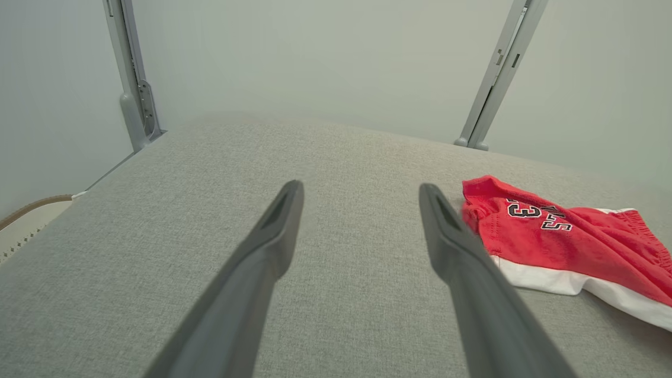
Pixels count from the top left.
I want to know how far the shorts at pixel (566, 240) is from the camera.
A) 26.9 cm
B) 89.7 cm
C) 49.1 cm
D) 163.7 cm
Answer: A
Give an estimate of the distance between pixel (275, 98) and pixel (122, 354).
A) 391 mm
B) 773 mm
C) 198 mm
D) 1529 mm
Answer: B
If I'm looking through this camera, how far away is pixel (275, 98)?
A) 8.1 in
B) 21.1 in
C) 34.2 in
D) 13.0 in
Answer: C
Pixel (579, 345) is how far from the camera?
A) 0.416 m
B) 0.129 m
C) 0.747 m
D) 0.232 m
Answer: D
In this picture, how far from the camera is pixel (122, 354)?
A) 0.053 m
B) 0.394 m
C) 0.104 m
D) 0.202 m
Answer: D
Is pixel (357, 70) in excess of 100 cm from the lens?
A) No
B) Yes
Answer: A
